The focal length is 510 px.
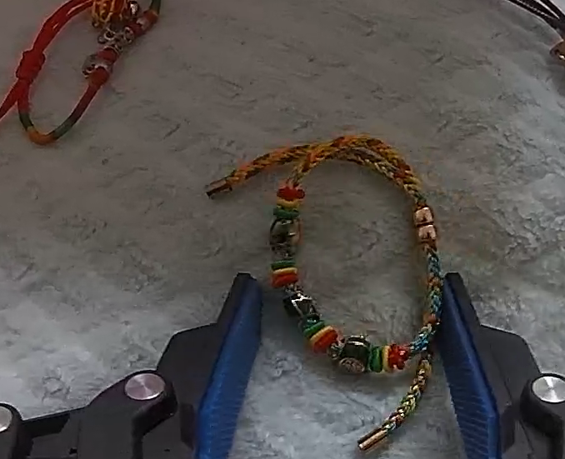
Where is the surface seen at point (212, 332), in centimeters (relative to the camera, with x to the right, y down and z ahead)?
(-1.4, 2.0, 9.7)

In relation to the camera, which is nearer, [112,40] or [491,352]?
[491,352]

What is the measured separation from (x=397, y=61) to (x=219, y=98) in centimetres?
5.2

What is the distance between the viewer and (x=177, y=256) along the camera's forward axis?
0.417 ft

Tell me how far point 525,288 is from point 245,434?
7.3cm

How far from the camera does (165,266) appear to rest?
127 mm

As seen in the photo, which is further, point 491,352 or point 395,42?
point 395,42

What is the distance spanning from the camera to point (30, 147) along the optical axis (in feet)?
0.485

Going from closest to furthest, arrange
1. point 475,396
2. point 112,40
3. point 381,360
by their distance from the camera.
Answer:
point 475,396
point 381,360
point 112,40

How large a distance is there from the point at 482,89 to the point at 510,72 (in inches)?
0.46

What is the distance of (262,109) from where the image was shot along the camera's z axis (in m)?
0.140

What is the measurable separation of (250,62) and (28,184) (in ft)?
0.254

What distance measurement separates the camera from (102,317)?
12.4 cm

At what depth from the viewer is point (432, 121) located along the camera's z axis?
13.1 centimetres

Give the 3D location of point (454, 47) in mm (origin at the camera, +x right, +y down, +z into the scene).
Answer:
(50, -54, 138)

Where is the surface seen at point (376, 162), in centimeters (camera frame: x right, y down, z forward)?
(2.3, -1.7, 12.7)

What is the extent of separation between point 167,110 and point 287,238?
0.055 meters

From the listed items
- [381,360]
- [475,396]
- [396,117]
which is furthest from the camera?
[396,117]

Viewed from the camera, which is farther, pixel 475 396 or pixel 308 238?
pixel 308 238

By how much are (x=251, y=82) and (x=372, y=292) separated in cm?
6.9

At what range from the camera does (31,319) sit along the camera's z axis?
0.126m

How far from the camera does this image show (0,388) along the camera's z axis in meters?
0.120

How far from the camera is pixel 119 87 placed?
0.494 ft
